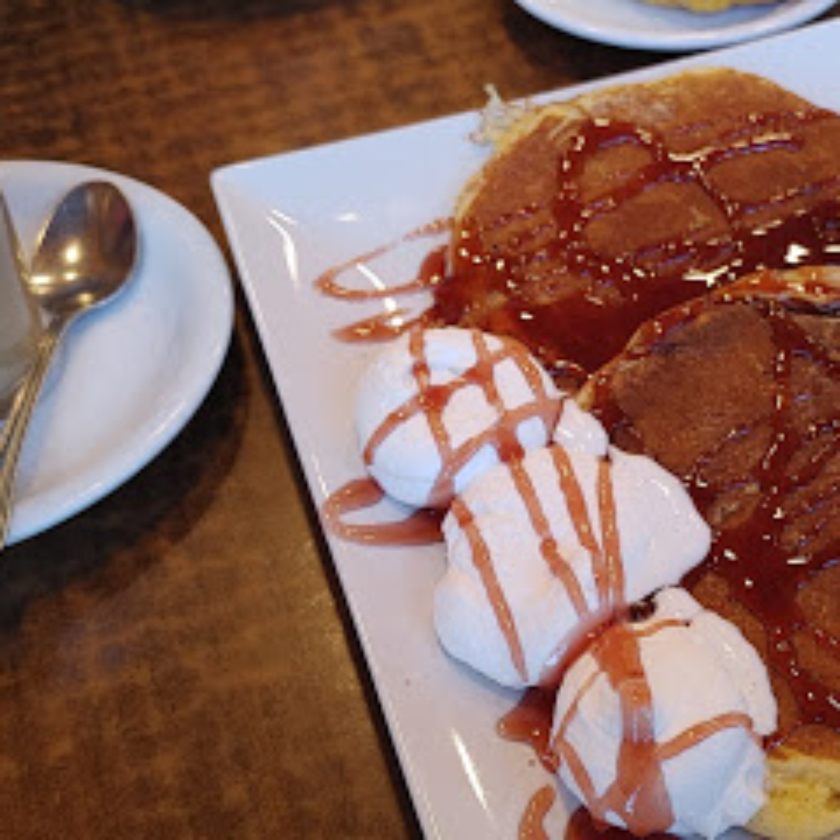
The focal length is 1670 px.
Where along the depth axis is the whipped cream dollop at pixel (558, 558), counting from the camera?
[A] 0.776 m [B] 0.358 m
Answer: B
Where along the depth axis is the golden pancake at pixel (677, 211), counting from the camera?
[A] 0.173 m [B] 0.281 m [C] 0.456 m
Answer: C
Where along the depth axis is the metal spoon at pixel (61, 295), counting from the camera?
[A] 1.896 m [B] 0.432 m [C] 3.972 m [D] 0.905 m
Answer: B
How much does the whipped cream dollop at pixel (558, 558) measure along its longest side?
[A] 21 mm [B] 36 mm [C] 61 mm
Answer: C
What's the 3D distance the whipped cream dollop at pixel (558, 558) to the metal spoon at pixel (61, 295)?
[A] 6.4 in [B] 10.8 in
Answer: A
